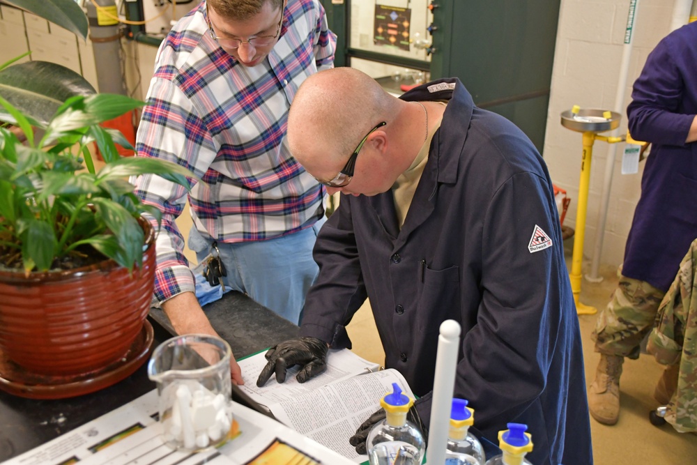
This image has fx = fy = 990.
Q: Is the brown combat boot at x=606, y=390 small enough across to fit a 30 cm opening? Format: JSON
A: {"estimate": true}
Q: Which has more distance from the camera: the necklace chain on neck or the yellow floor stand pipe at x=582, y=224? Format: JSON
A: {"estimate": "yellow floor stand pipe"}
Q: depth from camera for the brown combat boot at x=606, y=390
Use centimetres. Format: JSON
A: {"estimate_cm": 344}
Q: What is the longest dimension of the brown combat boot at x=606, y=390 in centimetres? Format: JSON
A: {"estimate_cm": 23}
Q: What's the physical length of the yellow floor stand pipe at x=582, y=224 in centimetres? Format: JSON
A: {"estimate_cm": 73}
